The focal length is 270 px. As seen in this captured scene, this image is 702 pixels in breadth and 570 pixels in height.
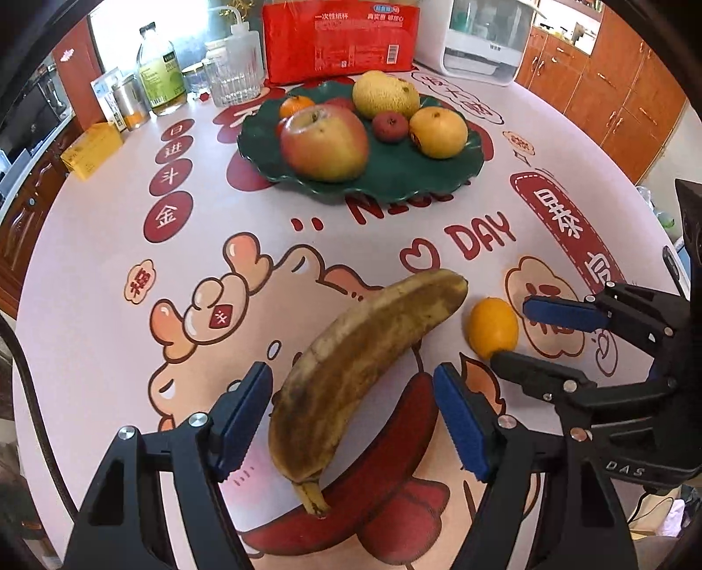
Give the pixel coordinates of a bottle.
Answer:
[160, 73]

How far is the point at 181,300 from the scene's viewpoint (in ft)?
0.527

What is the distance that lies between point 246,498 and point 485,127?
461mm

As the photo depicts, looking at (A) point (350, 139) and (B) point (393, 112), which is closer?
(A) point (350, 139)

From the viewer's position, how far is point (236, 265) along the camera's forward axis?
17.3 cm

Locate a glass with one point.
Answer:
[234, 83]

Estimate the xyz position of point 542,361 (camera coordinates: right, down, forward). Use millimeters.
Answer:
(96, 32, 106)

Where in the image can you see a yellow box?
(89, 151)

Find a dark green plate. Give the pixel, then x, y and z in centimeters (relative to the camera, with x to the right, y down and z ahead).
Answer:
(395, 175), at (3.9, -10.3, 21.0)

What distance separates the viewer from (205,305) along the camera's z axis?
15.9 centimetres

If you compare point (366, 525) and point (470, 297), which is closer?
point (366, 525)

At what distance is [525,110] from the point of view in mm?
358

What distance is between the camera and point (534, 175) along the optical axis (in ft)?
0.797

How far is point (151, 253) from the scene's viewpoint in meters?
0.177

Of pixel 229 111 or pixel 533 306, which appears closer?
pixel 533 306

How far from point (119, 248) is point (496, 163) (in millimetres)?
399

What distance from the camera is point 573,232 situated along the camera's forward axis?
20.7 centimetres

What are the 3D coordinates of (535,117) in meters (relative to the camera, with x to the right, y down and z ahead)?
(0.372, -0.360, 0.350)

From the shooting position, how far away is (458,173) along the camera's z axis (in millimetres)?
198

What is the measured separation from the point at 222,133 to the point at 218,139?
15 millimetres

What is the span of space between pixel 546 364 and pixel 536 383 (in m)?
0.011

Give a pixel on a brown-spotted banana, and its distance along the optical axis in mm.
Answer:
[363, 364], 116 mm

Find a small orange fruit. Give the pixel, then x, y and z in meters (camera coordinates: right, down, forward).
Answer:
(491, 327), at (0.077, 0.016, 0.132)
